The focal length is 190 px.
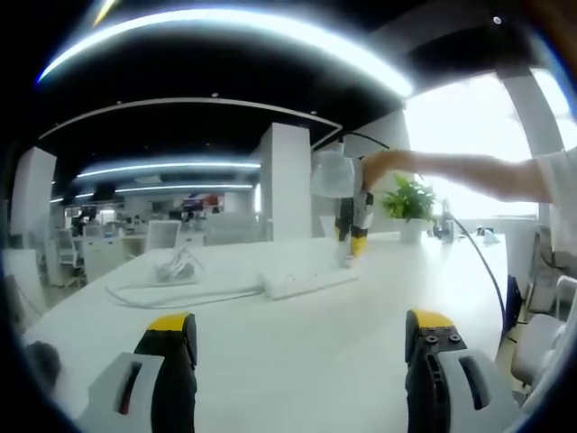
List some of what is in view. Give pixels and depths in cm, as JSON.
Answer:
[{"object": "table", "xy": [297, 352], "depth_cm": 15.7}]

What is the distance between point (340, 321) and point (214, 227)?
120.0 cm

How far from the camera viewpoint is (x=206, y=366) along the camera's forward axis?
0.403 ft

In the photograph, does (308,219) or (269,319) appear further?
(308,219)

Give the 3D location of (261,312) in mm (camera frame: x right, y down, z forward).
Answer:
(-47, 125, 242)

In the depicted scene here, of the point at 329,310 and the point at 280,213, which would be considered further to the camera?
the point at 280,213

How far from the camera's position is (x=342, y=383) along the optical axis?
0.109 metres

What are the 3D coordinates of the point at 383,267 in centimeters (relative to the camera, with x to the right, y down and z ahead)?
(21.6, 10.9, 42.3)

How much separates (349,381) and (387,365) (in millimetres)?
39

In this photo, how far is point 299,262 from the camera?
0.496 metres

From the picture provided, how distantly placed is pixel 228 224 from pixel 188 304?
3.515 ft

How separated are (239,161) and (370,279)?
423.5 centimetres

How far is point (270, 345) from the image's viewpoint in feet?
0.551

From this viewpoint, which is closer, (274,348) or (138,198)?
(274,348)

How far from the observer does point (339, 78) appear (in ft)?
5.922

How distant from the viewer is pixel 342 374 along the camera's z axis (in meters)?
0.120

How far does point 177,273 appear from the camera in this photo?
1.170 feet

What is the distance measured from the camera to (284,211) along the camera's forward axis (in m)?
3.078
